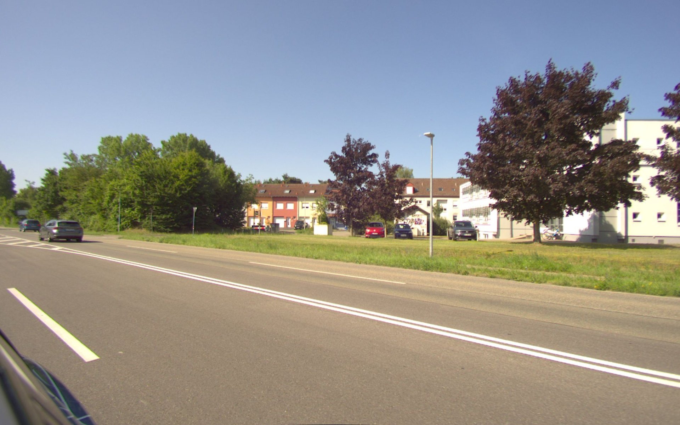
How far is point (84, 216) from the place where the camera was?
50.9 m

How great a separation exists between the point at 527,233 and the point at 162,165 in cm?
4168

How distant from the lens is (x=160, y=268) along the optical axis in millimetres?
10630

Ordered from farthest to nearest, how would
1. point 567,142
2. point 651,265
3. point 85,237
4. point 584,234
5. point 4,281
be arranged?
point 584,234
point 85,237
point 567,142
point 651,265
point 4,281

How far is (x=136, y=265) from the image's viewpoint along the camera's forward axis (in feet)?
36.3

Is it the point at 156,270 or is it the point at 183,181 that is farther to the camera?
the point at 183,181

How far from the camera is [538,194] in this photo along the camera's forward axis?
767 inches

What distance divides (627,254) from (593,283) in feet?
32.5

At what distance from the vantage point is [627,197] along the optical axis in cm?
1856

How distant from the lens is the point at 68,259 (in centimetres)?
1323

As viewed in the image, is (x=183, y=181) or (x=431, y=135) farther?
(x=183, y=181)

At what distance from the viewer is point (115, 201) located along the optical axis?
42.9m

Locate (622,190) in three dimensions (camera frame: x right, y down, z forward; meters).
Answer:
(15.19, -1.09, 18.64)

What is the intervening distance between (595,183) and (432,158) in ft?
31.3

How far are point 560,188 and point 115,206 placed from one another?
45.9m

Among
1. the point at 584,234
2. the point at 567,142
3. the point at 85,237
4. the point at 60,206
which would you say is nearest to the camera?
the point at 567,142

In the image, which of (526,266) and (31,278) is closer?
(31,278)

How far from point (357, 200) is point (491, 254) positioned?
1746 cm

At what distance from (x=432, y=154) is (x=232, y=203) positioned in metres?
38.1

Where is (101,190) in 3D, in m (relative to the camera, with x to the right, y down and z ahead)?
(-30.30, -2.60, 45.81)

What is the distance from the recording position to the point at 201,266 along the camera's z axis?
11318mm

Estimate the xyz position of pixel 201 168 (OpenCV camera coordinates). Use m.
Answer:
(-16.45, -5.22, 43.66)

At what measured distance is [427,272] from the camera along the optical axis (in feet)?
37.8
